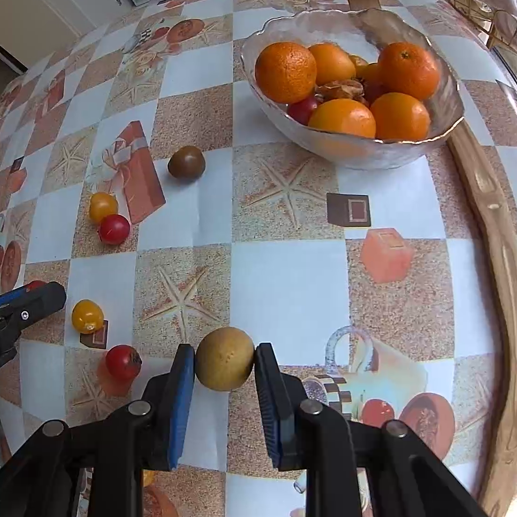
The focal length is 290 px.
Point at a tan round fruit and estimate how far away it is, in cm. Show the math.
Pixel: (226, 351)
Edge pixels: (222, 390), (226, 326)
Apparent span = √((226 − 222)² + (390 − 326)²) = 64 px
True span ≈ 2.7 cm
Depth = focal length × true span / apparent span = 290 × 2.7 / 64 = 12.2 cm
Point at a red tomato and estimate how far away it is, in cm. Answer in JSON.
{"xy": [121, 359], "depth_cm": 15.3}
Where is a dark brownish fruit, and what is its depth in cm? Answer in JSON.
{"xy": [187, 164], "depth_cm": 16.2}
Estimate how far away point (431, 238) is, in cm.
13.0
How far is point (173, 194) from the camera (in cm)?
18.0
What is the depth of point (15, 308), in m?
0.128
